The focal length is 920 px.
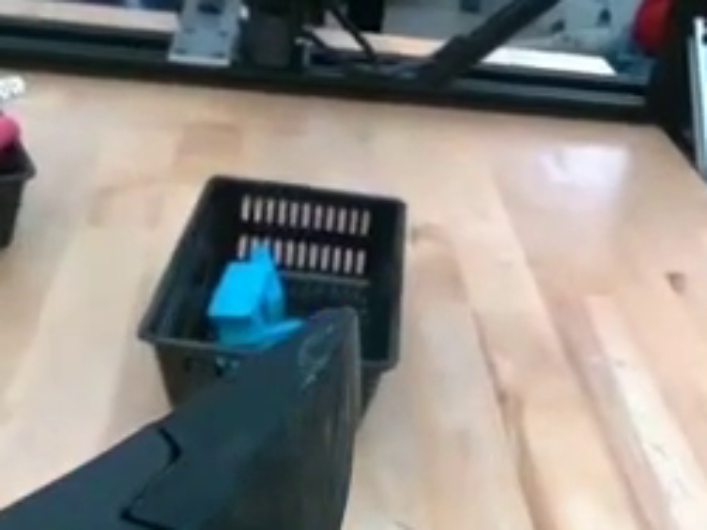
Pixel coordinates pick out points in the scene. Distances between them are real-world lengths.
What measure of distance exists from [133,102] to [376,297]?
337 millimetres

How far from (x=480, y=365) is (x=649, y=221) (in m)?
0.247

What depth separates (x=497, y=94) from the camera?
32.61 inches

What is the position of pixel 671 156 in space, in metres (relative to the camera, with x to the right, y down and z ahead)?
(0.288, -0.098, 0.796)

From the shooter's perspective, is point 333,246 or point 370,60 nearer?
point 333,246

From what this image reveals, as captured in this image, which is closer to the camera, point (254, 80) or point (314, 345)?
point (314, 345)

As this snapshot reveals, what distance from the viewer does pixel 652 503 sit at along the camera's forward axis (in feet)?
1.415

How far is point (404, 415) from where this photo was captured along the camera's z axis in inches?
18.48

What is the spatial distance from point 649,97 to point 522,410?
474mm

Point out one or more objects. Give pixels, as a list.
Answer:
- blue tray (283, 252)

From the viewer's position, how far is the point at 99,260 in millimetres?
563

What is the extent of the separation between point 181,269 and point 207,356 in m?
0.071

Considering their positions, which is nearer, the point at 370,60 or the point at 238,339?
the point at 238,339

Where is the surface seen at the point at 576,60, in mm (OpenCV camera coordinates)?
(247, -226, 977)

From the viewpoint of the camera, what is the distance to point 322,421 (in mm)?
90

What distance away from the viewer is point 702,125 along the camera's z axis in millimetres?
760

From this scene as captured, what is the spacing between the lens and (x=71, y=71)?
2.606 ft

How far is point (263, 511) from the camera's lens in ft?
0.248
